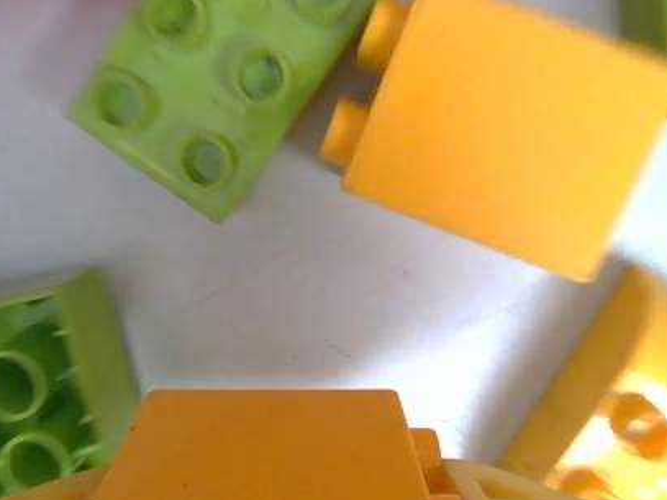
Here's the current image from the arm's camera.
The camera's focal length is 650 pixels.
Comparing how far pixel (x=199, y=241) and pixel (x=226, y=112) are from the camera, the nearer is pixel (x=226, y=112).
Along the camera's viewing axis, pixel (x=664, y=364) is 11 cm out.
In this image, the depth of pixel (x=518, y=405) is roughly 13 cm.
